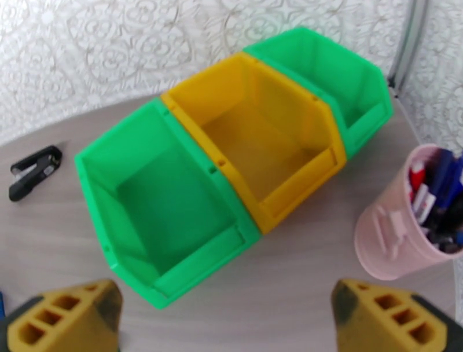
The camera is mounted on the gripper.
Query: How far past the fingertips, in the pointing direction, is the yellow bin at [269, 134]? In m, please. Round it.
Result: About 0.23 metres
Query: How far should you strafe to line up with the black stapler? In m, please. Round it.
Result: 0.35 metres to the left
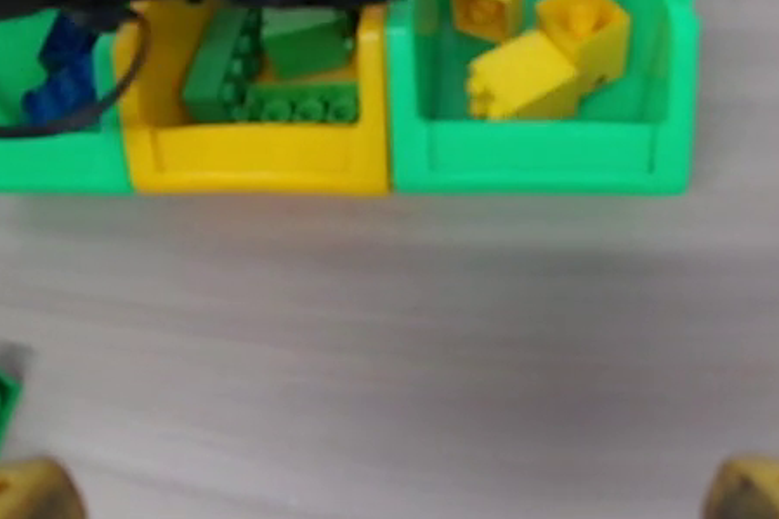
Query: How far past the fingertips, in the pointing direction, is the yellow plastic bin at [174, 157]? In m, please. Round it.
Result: About 0.22 metres
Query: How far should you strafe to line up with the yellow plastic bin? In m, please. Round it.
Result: 0.10 metres to the left
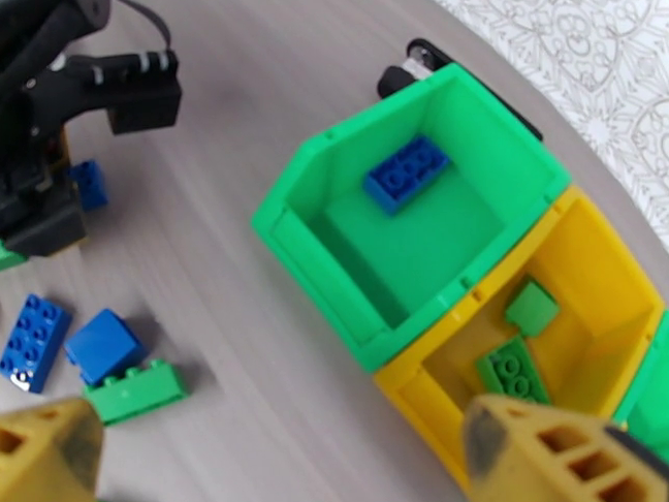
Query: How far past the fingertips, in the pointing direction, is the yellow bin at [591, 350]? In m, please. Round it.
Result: About 0.12 metres
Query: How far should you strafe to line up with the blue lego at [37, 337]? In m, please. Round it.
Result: 0.17 metres to the left
